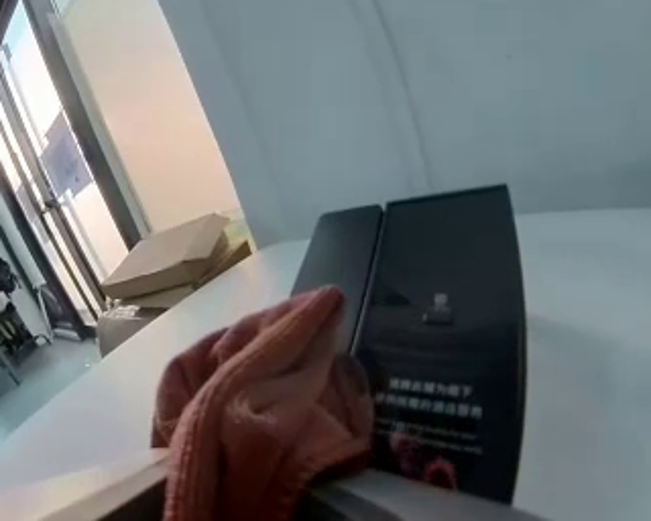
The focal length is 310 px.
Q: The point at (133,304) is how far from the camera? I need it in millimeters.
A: 545 millimeters
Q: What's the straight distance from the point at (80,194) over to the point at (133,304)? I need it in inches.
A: 51.6 inches
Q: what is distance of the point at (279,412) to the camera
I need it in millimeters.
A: 81 millimeters
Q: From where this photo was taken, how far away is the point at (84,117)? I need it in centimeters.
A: 106.6 centimeters
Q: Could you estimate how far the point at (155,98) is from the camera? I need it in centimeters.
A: 97.2 centimeters
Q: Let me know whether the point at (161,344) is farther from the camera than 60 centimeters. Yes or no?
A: no
